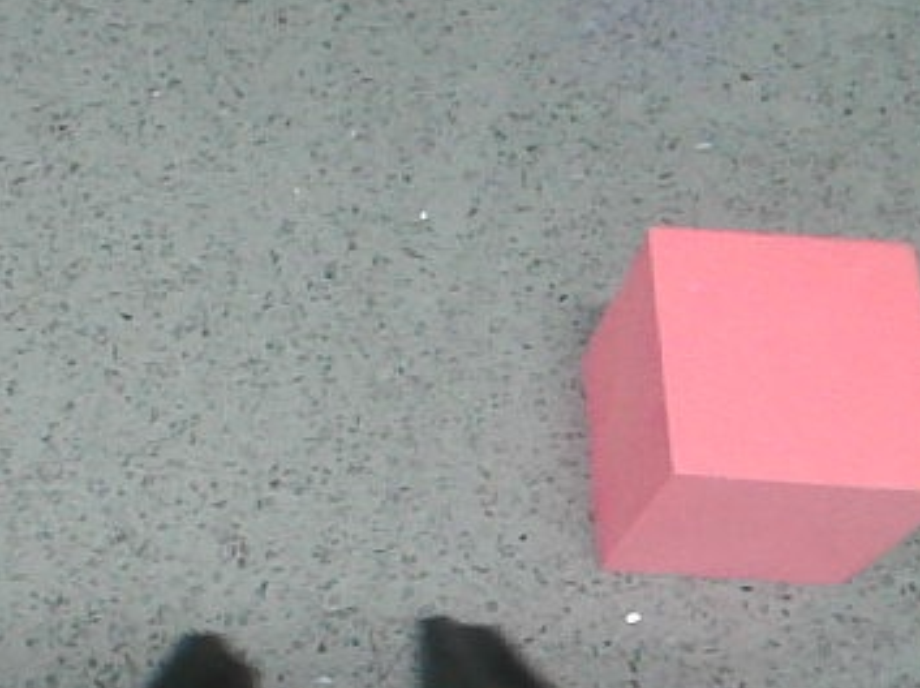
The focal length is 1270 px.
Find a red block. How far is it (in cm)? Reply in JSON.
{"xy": [775, 441], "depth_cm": 25.9}
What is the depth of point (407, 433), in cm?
32.0
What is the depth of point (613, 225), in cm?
35.3
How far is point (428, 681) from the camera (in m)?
0.116
